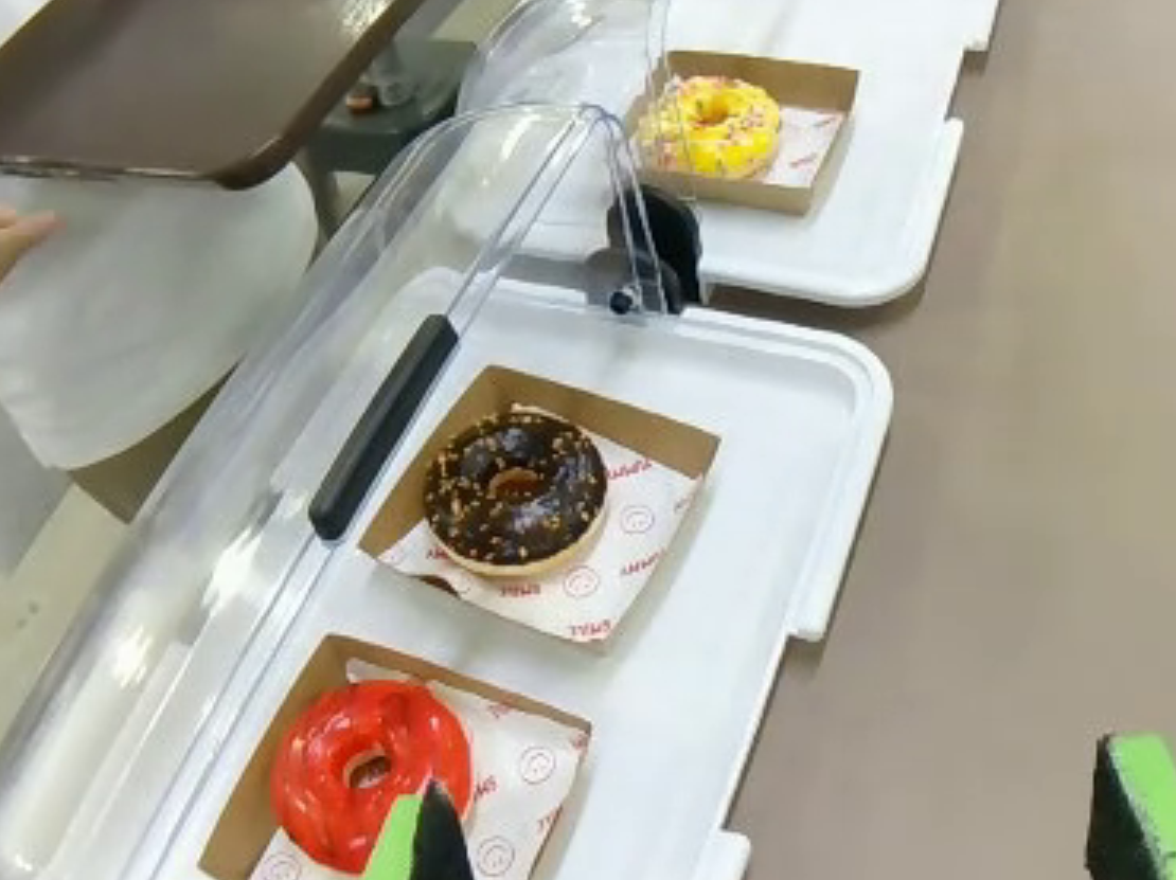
Working up from the photo's lower edge, would the chocolate sprinkled donut at column 519, row 487 be met sooner than the red-glazed donut at column 370, row 741? Return JSON.
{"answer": "no"}
After the wrist spins the camera 180 degrees about its viewing axis, where does the brown cardboard box at column 243, row 833 appear, left or right? Return JSON.
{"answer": "right"}
To protect a centred gripper from the brown cardboard box at column 243, row 833, on which side should a bumper pad go, left or right? Return JSON.
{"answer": "left"}
